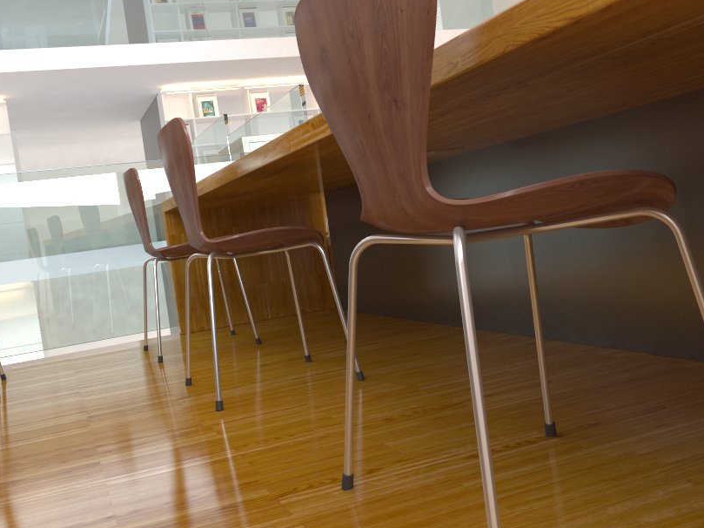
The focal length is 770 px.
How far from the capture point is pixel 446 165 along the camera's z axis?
99.0 inches

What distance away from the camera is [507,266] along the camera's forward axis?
227cm

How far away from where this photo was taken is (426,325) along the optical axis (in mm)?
2733

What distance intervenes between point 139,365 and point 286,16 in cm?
672

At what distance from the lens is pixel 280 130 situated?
13.7 ft

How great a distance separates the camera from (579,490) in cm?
102

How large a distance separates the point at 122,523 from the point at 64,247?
2419 millimetres

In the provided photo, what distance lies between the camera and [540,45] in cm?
89

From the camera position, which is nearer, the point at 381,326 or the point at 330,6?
the point at 330,6

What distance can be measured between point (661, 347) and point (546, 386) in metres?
0.63

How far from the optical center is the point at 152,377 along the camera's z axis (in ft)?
7.81

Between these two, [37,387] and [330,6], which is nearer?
[330,6]

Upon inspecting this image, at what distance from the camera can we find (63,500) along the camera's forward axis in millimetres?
1255

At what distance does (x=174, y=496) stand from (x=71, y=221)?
93.8 inches

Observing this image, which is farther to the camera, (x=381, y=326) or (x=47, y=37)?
(x=47, y=37)

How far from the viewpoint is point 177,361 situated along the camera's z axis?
266 cm

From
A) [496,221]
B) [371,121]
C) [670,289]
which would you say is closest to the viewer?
[496,221]

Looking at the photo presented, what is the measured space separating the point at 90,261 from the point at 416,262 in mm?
1489

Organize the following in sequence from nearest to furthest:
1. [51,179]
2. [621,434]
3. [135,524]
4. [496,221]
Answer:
[496,221]
[135,524]
[621,434]
[51,179]

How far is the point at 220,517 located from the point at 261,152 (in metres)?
1.02

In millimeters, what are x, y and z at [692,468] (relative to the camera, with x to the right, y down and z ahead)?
(455, 273, 1053)

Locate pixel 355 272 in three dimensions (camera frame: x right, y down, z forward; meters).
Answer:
(0.00, 0.01, 1.08)

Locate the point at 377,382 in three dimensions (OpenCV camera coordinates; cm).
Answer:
(6, 29, 188)
